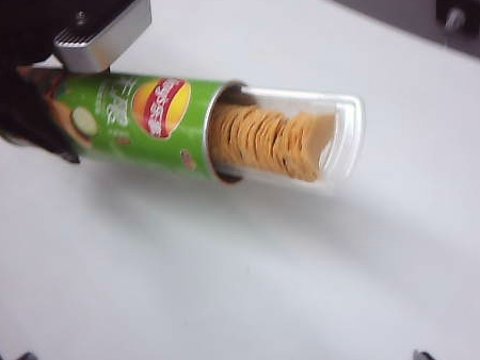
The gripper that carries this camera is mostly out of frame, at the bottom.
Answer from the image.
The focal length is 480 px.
Operator: How far off is the chips located at <266, 140> from the hand's fingertips?
Robot: ~0.187 m
Operator: Is the target, the container located at <292, 140>, left or right of where the fingers are?
Robot: right
Operator: The container located at <292, 140> — how far ahead of the fingertips along the approach axis?
Robot: ~0.174 m
